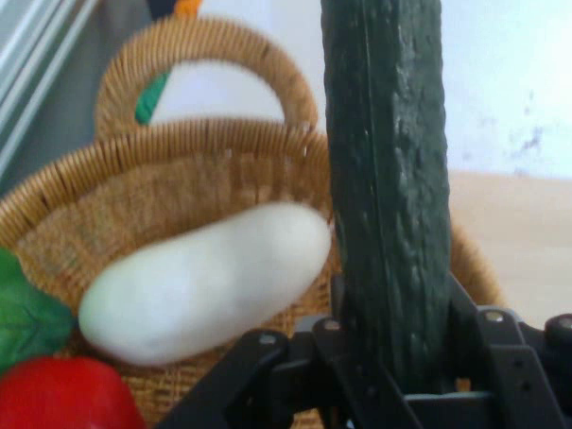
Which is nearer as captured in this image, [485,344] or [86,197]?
[485,344]

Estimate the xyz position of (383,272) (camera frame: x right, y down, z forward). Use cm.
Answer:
(2.4, 1.4, 14.0)

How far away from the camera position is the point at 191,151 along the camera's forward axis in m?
0.317

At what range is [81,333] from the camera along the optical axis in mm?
303

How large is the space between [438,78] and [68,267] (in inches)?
9.42

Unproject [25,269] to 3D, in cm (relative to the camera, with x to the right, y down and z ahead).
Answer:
(-13.3, 2.8, 29.5)

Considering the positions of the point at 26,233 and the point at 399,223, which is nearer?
the point at 399,223

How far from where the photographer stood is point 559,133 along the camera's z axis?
1.282 ft

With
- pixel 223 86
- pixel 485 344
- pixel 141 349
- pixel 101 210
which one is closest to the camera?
pixel 485 344

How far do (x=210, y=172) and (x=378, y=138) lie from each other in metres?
0.201

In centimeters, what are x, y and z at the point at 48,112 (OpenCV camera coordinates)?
(-25.0, -10.7, 60.8)

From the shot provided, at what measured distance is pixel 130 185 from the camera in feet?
1.041

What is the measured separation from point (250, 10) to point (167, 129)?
6.51 inches

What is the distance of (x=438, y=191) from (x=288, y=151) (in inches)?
7.05

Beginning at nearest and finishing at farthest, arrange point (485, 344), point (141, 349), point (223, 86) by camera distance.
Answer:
1. point (485, 344)
2. point (141, 349)
3. point (223, 86)

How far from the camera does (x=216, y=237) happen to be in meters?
0.288

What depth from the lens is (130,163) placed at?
0.308 metres

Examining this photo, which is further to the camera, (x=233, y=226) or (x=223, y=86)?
(x=223, y=86)

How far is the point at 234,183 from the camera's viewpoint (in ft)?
1.091

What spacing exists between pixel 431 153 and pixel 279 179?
0.626 ft

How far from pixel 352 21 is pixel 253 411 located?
9.3 centimetres

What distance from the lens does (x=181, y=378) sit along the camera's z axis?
30.5 cm

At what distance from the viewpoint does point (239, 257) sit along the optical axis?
0.282 meters
